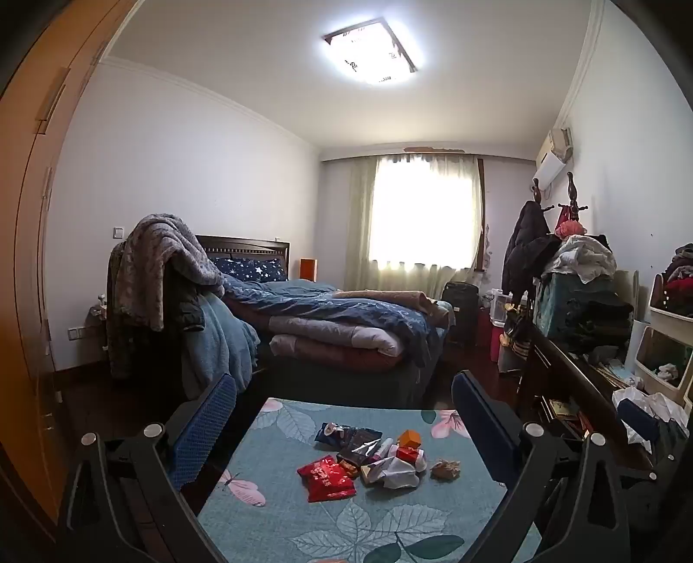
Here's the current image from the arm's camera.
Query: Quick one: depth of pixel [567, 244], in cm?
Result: The camera is 91 cm from pixel [567, 244].
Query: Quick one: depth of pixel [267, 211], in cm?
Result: The camera is 300 cm from pixel [267, 211].
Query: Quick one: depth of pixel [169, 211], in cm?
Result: The camera is 187 cm from pixel [169, 211].
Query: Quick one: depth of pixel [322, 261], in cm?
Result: The camera is 392 cm from pixel [322, 261].
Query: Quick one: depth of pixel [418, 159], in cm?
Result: The camera is 317 cm from pixel [418, 159].
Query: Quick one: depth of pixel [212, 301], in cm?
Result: The camera is 92 cm from pixel [212, 301].
